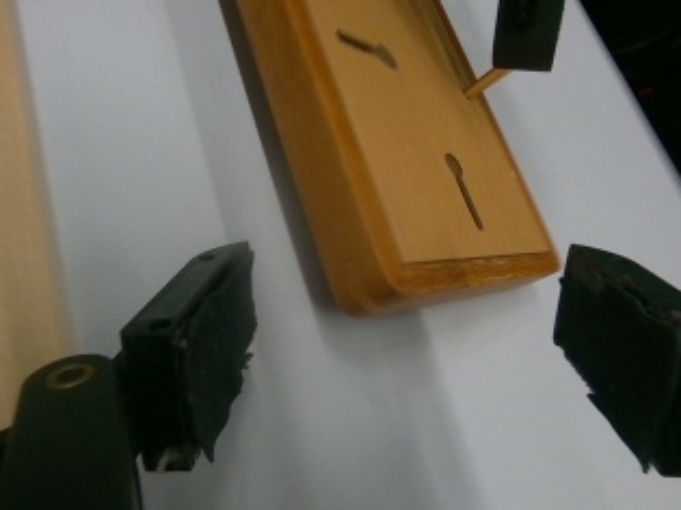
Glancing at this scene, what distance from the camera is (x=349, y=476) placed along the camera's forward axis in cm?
12.9

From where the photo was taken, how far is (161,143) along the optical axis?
13.8 centimetres

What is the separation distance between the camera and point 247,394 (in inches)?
4.85

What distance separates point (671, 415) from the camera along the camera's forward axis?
0.069 metres

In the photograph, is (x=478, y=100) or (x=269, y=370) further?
(x=478, y=100)

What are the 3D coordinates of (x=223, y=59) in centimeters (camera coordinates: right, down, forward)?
(-4.1, -6.9, 16.6)

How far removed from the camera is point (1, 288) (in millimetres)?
102

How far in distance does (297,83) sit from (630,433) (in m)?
0.119

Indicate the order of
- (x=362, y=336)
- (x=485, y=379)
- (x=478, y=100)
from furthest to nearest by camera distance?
1. (x=478, y=100)
2. (x=485, y=379)
3. (x=362, y=336)

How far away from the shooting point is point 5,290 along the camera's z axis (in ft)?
0.334

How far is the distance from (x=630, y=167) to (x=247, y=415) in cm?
36.7

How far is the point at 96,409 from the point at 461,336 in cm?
14.3

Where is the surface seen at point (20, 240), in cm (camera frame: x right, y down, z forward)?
(-7.1, -0.3, 10.7)

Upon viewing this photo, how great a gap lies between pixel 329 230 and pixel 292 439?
5.7 centimetres

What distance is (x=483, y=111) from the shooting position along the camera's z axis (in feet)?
0.672

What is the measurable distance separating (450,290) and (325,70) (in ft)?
0.245

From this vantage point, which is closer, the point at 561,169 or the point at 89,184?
the point at 89,184

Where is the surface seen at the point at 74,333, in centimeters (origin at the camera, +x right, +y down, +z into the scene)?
(-5.9, 1.8, 10.7)

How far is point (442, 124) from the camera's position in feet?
0.571

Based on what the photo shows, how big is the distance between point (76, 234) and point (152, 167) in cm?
2.9

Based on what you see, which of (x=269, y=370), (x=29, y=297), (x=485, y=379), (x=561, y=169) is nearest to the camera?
(x=29, y=297)

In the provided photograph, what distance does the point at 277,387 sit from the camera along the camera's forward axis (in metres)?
0.128

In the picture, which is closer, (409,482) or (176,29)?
(409,482)
